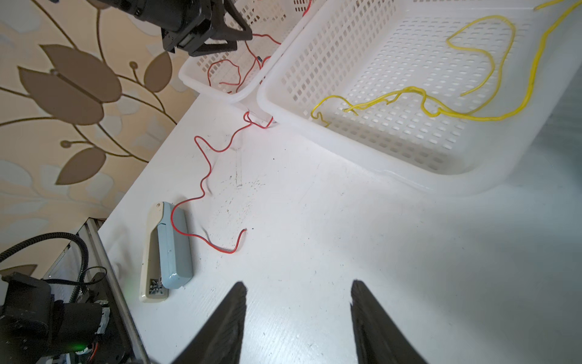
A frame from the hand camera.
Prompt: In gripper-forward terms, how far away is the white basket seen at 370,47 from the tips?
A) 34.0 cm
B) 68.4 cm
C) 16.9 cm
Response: A

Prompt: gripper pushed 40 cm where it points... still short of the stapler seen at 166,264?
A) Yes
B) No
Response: B

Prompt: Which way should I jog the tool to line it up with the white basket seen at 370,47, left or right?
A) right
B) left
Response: A

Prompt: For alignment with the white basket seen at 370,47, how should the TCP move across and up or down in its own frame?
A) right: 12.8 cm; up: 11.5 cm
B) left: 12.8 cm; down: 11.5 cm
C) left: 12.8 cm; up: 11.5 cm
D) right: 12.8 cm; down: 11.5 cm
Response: A

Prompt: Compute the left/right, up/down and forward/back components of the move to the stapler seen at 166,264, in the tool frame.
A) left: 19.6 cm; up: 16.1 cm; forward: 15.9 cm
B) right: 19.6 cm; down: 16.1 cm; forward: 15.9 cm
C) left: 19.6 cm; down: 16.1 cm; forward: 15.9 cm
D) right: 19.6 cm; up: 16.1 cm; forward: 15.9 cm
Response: C

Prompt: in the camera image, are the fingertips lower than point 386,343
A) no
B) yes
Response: A

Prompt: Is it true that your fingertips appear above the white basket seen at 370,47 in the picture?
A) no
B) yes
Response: A

